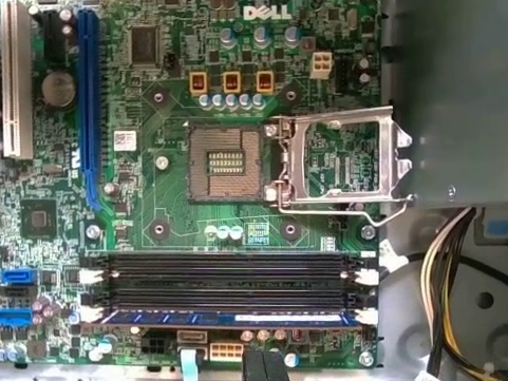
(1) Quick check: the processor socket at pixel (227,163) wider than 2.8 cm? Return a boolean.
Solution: true
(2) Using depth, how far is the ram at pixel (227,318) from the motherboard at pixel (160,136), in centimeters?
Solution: ~10.9 cm
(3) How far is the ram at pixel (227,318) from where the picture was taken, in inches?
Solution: ~8.6 in
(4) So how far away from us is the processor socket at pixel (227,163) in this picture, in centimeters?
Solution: ~23.6 cm
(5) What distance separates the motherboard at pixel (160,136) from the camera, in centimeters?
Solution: ~23.9 cm
